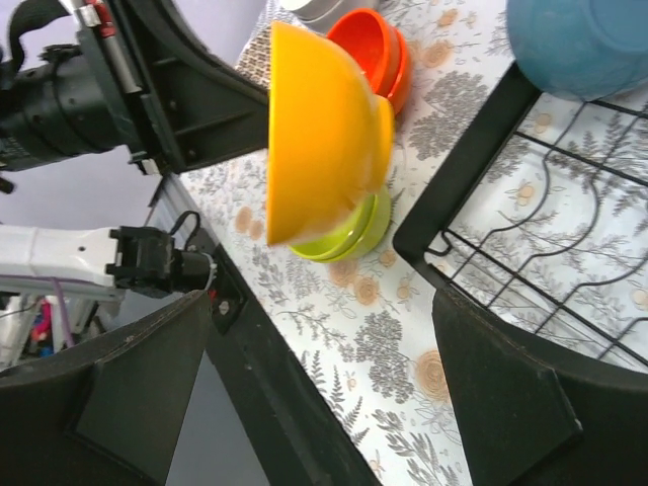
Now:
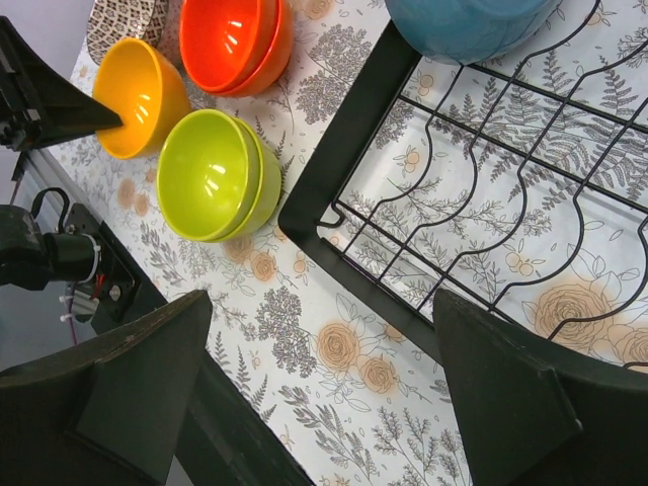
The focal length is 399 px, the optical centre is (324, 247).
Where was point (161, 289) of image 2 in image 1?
[266, 306]
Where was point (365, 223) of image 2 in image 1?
[473, 252]
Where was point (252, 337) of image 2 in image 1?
[350, 359]
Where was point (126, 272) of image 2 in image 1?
[235, 290]
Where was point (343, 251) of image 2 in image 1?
[450, 278]
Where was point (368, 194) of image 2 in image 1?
[477, 226]
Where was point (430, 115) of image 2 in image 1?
[548, 150]
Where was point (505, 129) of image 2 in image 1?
[632, 163]
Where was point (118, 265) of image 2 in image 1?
[229, 283]
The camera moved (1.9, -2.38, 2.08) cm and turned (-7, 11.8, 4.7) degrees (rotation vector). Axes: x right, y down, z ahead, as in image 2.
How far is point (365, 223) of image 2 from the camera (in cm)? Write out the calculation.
Same point in image 1: (473, 252)
Lens distortion: small
Without the rotation = (473, 252) rotated by (7, -11.8, -4.7) degrees = (384, 196)
Shift in y = 196 - 223 = -27 px
Pixels from centre = 196 - 247 = -51 px
Depth = (focal length * move down - pixels from centre * move ahead) / shift = (399 * (-2.38) - (-51) * 2.08) / (-27) = (-949.62 - (-106.08)) / (-27) = -843.54 / (-27) = 31.2 cm
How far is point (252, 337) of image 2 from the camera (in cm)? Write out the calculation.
Same point in image 1: (350, 359)
Lens distortion: small
Without the rotation = (350, 359) rotated by (7, -11.8, -4.7) degrees = (275, 309)
Shift in y = 309 - 337 = -28 px
Pixels from centre = 309 - 247 = 62 px
Depth = (focal length * move down - pixels from centre * move ahead) / shift = (399 * (-2.38) - 62 * 2.08) / (-28) = (-949.62 - 128.96) / (-28) = -1078.58 / (-28) = 38.5 cm
